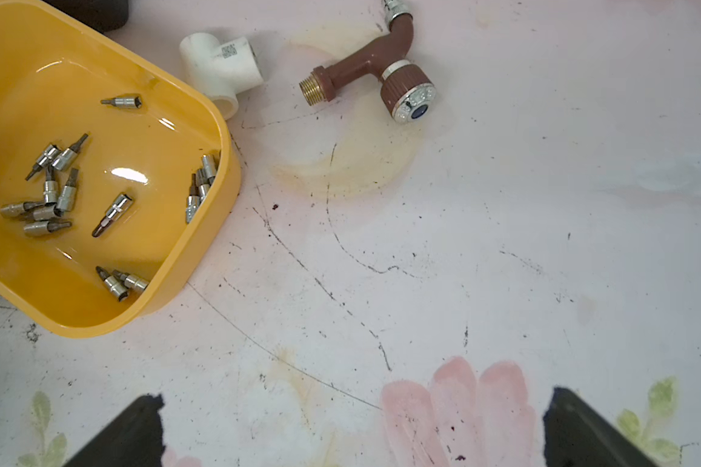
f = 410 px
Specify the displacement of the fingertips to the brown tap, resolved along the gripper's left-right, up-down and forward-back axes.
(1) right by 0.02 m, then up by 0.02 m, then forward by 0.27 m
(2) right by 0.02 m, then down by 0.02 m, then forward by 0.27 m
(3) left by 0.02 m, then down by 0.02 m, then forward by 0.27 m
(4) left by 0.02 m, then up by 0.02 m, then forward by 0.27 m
(1) right by 0.02 m, then up by 0.02 m, then forward by 0.27 m
